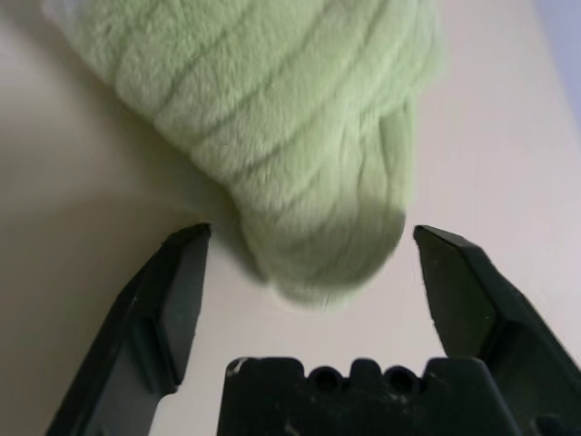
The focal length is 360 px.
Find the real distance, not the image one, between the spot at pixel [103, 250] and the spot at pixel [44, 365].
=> 1.3 inches.
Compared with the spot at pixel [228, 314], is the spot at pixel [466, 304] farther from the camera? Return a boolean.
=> False
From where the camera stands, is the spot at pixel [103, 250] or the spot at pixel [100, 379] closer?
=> The spot at pixel [100, 379].
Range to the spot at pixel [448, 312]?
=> 3.9 inches.
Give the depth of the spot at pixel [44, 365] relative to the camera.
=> 3.7 inches.
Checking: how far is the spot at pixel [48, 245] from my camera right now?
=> 3.9 inches.
